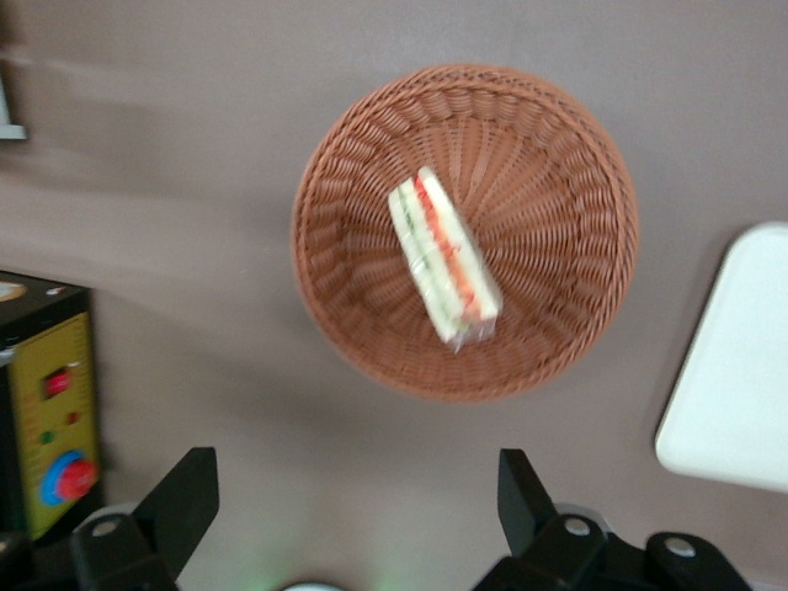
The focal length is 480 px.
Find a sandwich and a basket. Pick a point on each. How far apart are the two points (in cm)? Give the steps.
Sandwich: pixel (443, 259), depth ≈ 37.0 cm
Basket: pixel (562, 186), depth ≈ 42.1 cm
Difference in the image plane ≈ 12.9 cm
Depth difference = 42.1 - 37.0 = 5.1 cm
Straight-line distance = √(difference in the image plane² + depth difference²) = √(12.9² + 5.1²) = 13.9 cm
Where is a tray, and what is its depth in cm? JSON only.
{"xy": [738, 357], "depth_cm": 46.7}
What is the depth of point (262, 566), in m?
0.632
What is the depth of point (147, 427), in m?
0.574
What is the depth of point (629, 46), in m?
0.391
